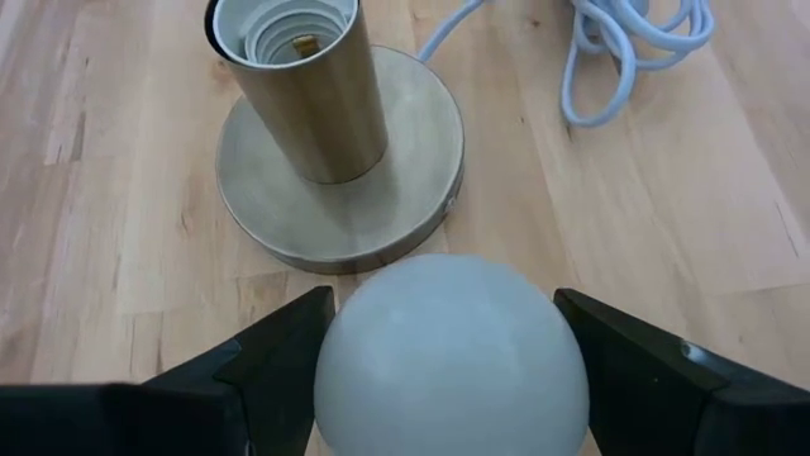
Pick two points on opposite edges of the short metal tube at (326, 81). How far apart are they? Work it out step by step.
True size ≈ 3.8 cm
Endpoints: (247, 97), (375, 72)
Apparent size = √((375 - 247)² + (97 - 72)²) = 130 px
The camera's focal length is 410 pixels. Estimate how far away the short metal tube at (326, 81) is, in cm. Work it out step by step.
Distance from the camera = focal length × true size / apparent size = 410 × 3.8 / 130 = 12.0 cm
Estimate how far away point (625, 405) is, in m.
0.074
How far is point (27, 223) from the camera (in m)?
0.172
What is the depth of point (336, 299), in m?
0.148
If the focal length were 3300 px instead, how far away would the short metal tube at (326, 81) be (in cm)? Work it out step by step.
Distance from the camera = focal length × true size / apparent size = 3300 × 3.8 / 130 = 96.5 cm
